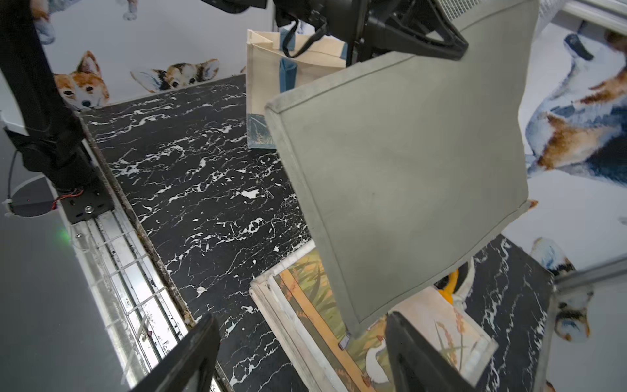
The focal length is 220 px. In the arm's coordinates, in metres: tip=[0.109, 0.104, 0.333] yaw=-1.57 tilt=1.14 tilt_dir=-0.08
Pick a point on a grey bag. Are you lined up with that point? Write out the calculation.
Grey bag: at (397, 138)
Going straight down, the gripper lands at: (271, 369)
Gap right in the picture ~ 0.087 m
Gap up in the picture ~ 0.149 m
Picture right, in the arm's axes = (cos(yaw), sin(yaw)) = (cos(-1.57), sin(-1.57)) = (0.001, -1.000)
Picture up, in the arm's axes = (-sin(yaw), cos(yaw)) = (1.000, 0.001)
Move = gap right * picture right + gap up * picture up = 0.087 * (0.001, -1.000) + 0.149 * (1.000, 0.001) = (0.149, -0.087) m
Target = tip + move = (0.109, 0.104) + (0.149, -0.087) = (0.258, 0.017) m
Length of the move = sqrt(0.149**2 + (-0.087)**2) = 0.173 m
Lined up (within 0.02 m)? 0.173 >= 0.02, so no
